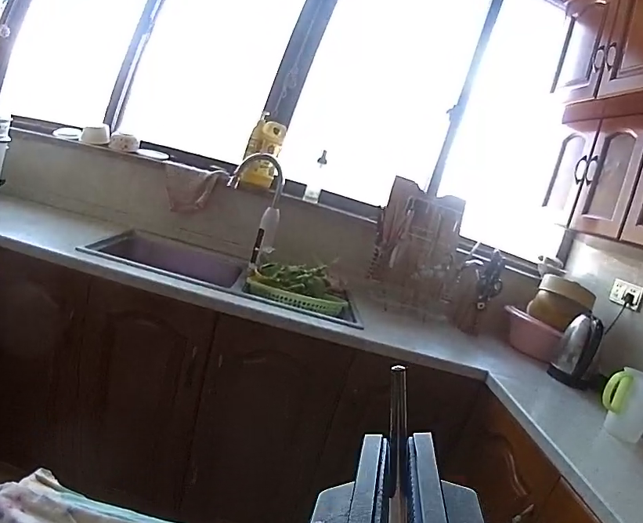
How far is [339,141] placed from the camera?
1839mm

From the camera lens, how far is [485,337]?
1.595 metres

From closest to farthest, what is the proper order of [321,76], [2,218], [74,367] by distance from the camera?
[74,367]
[2,218]
[321,76]

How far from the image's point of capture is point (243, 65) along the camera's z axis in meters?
1.802

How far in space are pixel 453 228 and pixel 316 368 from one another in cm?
65.6

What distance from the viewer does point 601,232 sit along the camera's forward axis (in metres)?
1.279

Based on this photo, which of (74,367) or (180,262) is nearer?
(74,367)

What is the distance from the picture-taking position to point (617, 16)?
4.074ft

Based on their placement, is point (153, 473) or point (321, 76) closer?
point (153, 473)

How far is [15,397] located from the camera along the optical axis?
117.7 cm

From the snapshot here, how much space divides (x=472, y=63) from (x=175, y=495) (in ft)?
6.213

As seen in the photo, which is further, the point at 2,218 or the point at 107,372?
the point at 2,218

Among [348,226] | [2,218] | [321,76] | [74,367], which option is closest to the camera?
[74,367]

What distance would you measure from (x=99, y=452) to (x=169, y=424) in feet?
0.844

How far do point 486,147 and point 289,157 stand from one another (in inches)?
31.22

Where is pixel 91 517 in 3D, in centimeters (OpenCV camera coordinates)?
(-25.0, 25.0, 41.0)

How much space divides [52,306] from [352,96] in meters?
1.305

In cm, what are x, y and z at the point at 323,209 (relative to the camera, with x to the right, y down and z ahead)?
(0.3, -17.9, 167.7)

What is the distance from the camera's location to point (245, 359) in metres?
1.187

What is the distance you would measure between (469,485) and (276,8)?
1.821 meters

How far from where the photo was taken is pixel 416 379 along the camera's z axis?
120.5 cm

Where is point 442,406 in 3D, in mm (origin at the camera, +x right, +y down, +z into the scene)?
(317, 383, 1215)

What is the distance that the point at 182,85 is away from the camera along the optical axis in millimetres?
1804
